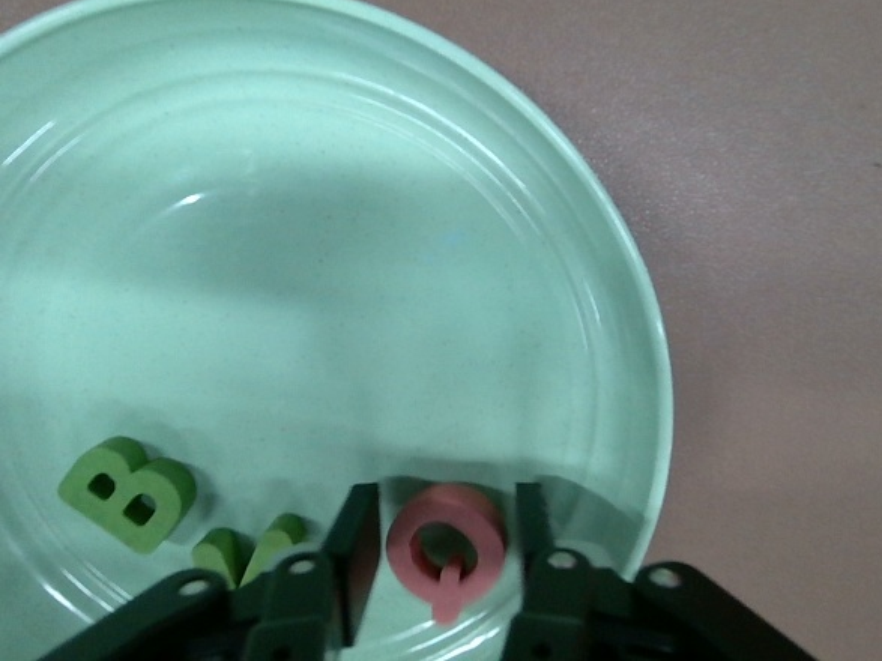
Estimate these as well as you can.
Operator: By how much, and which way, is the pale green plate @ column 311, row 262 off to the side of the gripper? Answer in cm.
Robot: 3.4 centimeters left
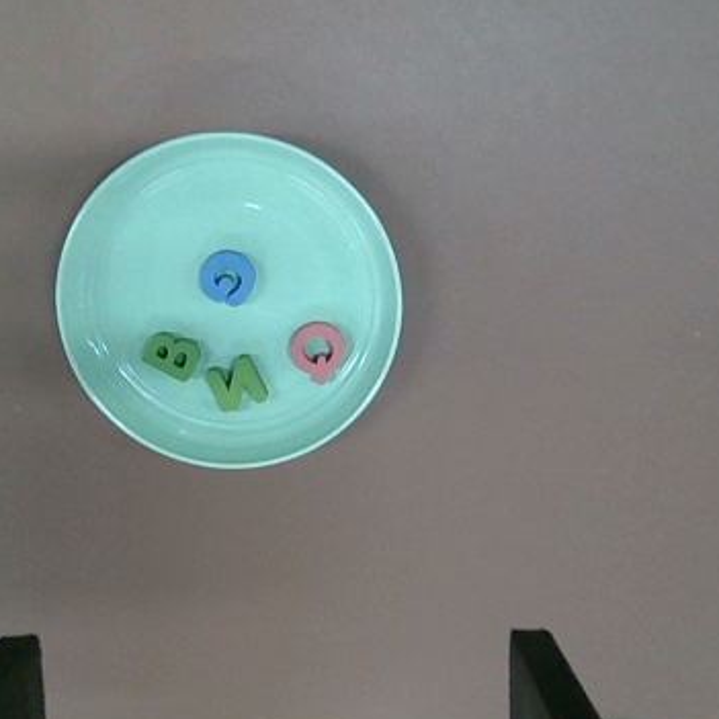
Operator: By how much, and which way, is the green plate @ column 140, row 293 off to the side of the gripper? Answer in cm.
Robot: 9.9 centimeters left
